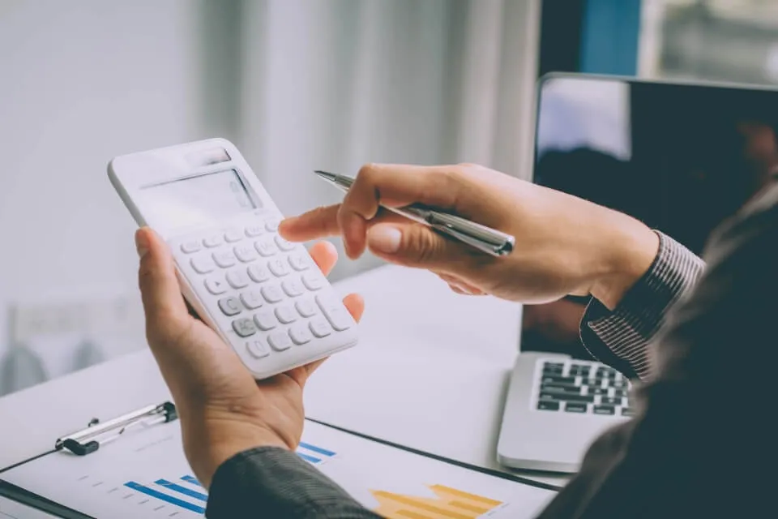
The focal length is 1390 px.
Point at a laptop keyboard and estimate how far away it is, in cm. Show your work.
Location: (581, 388)
Edge pixels: (536, 381), (627, 396)
Apparent size = √((627 − 536)² + (396 − 381)²) = 92 px
Actual size ≈ 8.2 cm
Distance from the camera = focal length × actual size / apparent size = 1390 × 8.2 / 92 = 123.9 cm
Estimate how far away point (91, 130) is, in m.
1.331
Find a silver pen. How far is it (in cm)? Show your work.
Location: (442, 221)
Edge pixels: (315, 173), (511, 249)
Apparent size = √((511 − 315)² + (249 − 173)²) = 210 px
Actual size ≈ 14.5 cm
Distance from the camera = focal length × actual size / apparent size = 1390 × 14.5 / 210 = 96.0 cm
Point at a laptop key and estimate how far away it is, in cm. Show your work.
Location: (567, 397)
Edge pixels: (540, 396), (593, 400)
Apparent size = √((593 − 540)² + (400 − 396)²) = 53 px
Actual size ≈ 4.6 cm
Distance from the camera = focal length × actual size / apparent size = 1390 × 4.6 / 53 = 120.6 cm
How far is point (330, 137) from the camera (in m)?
1.646
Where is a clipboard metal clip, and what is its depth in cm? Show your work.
Location: (114, 428)
Edge pixels: (56, 449), (174, 407)
Apparent size = √((174 − 56)² + (449 − 407)²) = 125 px
Actual size ≈ 10.2 cm
Distance from the camera = focal length × actual size / apparent size = 1390 × 10.2 / 125 = 113.4 cm
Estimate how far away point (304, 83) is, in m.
1.584
